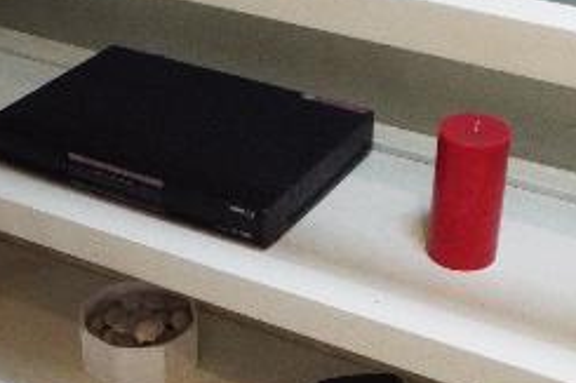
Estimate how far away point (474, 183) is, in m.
0.990
